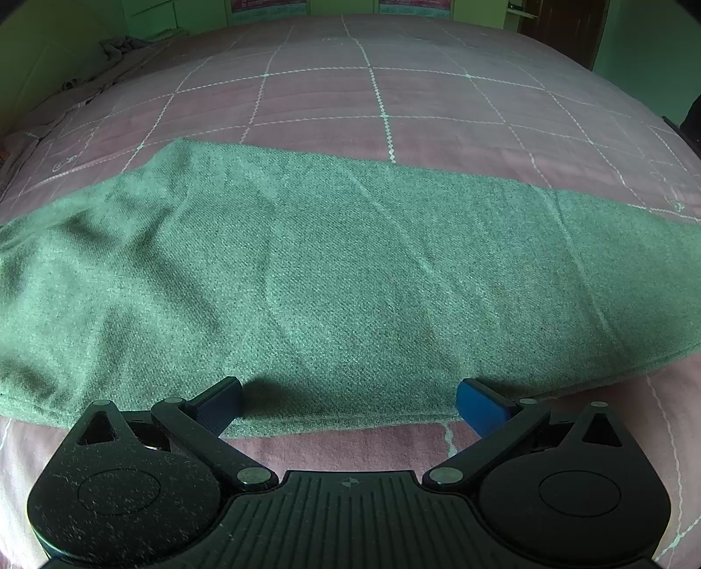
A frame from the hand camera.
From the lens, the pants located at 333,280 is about 7in away.
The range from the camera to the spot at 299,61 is 17in.
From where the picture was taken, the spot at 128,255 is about 7in away.
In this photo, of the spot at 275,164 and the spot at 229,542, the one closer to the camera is the spot at 229,542.
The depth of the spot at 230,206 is 9in.
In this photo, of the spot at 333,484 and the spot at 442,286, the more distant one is the spot at 442,286.
